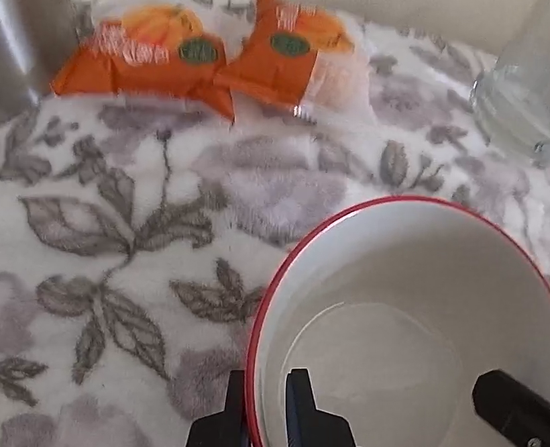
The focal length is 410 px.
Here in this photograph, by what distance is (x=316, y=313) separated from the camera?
15.6 cm

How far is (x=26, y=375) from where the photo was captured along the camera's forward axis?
14.0 centimetres

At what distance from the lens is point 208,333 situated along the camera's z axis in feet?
0.539

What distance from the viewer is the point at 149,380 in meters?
0.150

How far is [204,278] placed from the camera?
0.572ft

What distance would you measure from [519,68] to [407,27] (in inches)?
6.25

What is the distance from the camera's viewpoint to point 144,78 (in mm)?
194

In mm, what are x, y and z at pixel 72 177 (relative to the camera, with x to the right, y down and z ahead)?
(-101, -25, 189)

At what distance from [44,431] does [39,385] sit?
1.9 cm

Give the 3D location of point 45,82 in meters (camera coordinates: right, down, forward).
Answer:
(-0.137, -0.089, 0.211)

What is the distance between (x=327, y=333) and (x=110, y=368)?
0.089 metres

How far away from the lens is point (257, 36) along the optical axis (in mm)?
208

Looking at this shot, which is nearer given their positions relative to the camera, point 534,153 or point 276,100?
point 276,100

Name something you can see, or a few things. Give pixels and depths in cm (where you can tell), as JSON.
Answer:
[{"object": "flowered tablecloth", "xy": [31, 231], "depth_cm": 16.7}, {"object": "glass mug", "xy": [540, 83]}]

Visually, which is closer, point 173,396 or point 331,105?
point 173,396

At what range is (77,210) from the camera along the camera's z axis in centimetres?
17.6

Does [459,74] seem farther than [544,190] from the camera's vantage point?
Yes

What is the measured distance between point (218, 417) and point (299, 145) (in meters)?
0.156
